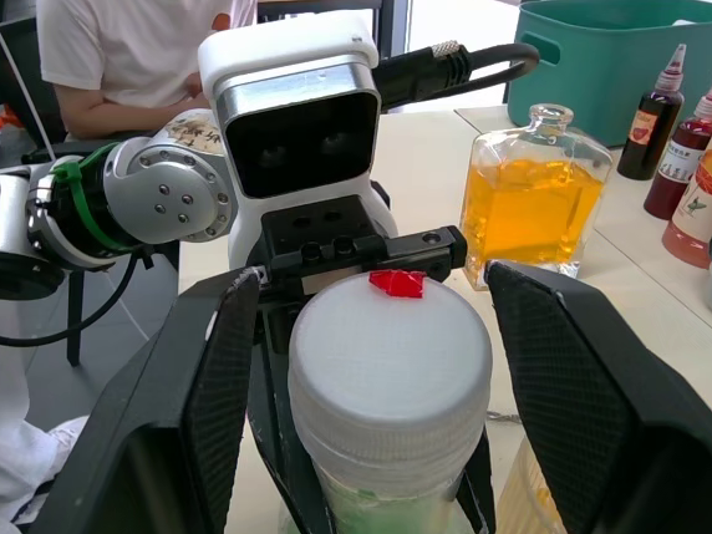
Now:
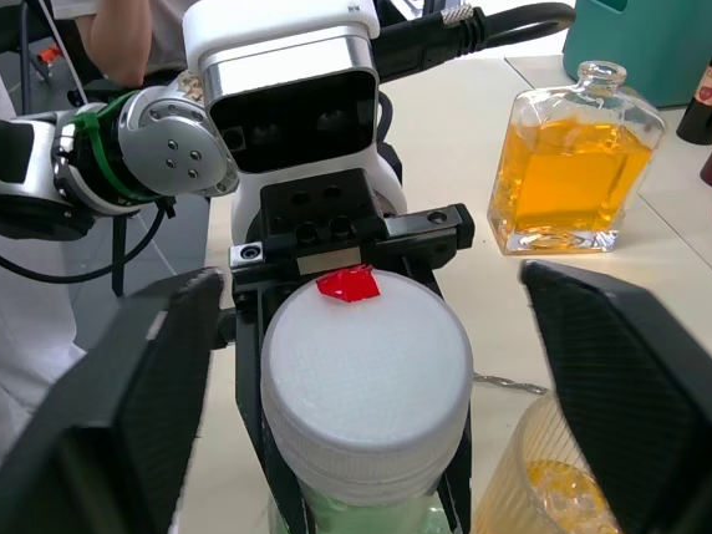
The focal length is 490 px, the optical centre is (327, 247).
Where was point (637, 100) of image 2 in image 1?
[585, 138]
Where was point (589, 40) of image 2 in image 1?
[529, 90]
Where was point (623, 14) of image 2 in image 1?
[557, 66]
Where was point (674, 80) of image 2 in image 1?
[608, 124]
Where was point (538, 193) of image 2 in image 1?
[503, 229]
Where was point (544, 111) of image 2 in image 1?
[502, 151]
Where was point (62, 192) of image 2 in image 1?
[37, 245]
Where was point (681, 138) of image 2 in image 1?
[622, 175]
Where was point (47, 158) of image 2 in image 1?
[19, 212]
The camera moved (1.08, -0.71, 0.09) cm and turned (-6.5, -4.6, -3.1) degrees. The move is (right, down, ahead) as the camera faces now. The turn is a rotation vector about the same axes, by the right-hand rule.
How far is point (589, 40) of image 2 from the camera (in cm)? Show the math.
Same point in image 1: (529, 90)
Lens distortion: small
With the camera's turn undone = (529, 90) rotated by (6.5, 4.6, 3.1) degrees = (598, 32)
Disparity in x = 598 − 589 = 9 px, too small to triangulate
Depth by eye ≈ 55.8 cm
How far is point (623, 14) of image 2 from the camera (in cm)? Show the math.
Same point in image 1: (557, 66)
Lens distortion: small
With the camera's turn undone = (557, 66) rotated by (6.5, 4.6, 3.1) degrees = (633, 5)
Disparity in x = 633 − 623 = 10 px
Pixels from centre = 633 − 327 = 306 px
Depth = (focal length × move right − pixels from centre × move ahead) / disparity = (490 × 1.08 − 306 × 0.09) / 10 = (529.2 − 27.54) / 10 = 501.66 / 10 = 50.2 cm
